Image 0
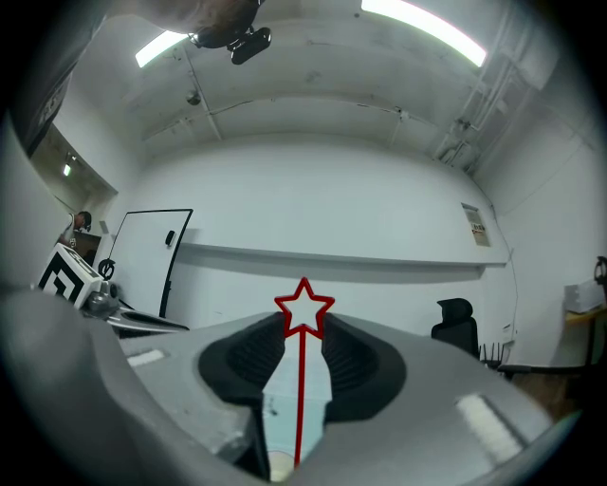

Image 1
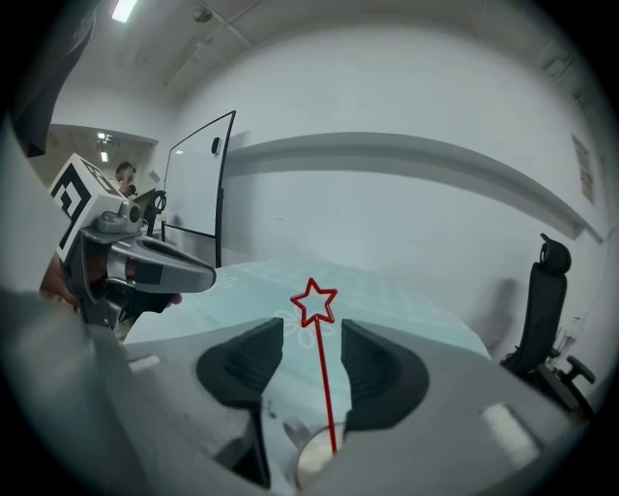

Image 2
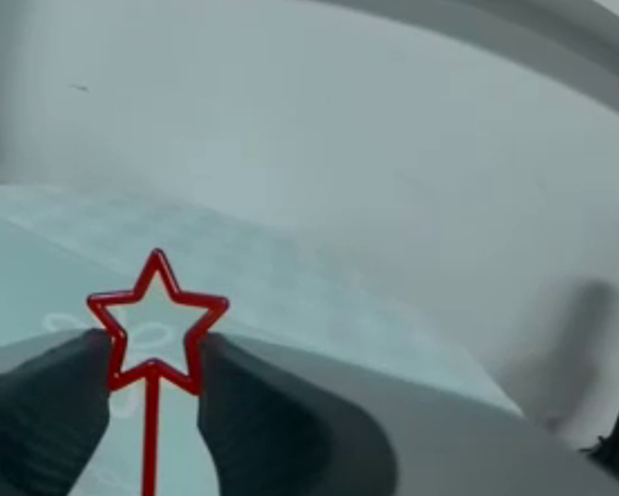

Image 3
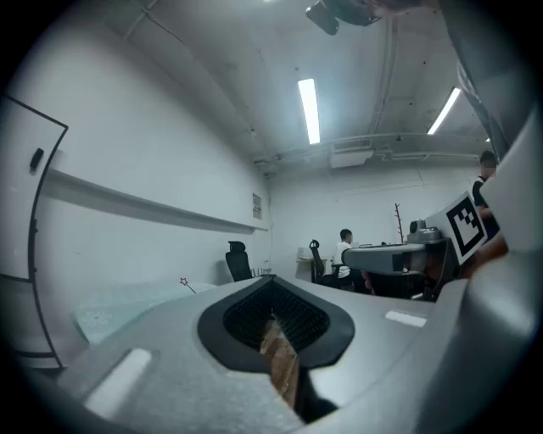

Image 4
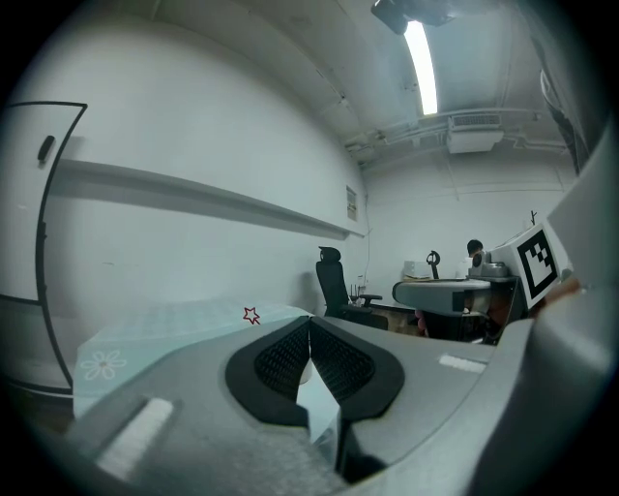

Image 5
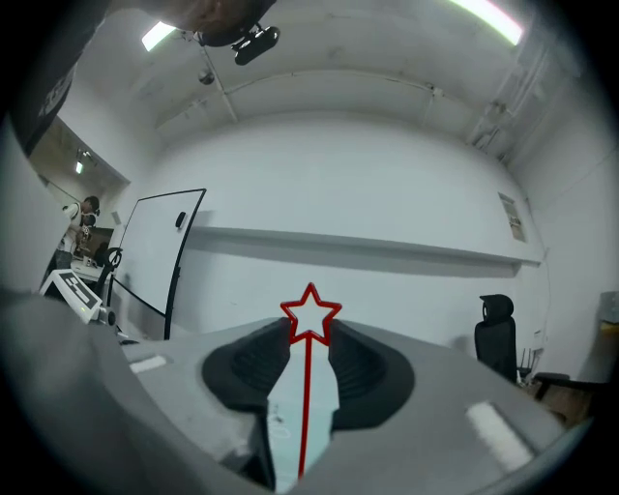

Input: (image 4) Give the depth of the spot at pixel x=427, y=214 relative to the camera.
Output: 2239 mm
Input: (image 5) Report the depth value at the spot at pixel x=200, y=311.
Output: 917 mm
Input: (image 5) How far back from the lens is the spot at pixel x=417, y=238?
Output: 816 mm
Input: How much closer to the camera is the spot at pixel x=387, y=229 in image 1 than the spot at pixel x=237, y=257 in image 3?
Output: 953 mm
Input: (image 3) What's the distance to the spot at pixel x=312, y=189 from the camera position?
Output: 3331 mm
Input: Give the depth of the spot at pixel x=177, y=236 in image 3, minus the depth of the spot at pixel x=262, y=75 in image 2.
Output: 490 mm
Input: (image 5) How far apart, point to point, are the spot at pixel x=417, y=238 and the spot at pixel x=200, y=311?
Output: 1634 mm
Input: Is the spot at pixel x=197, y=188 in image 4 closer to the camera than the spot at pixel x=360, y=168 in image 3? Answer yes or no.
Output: Yes
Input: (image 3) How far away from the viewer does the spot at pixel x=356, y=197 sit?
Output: 2911 mm
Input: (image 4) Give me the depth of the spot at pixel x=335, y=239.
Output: 2272 mm
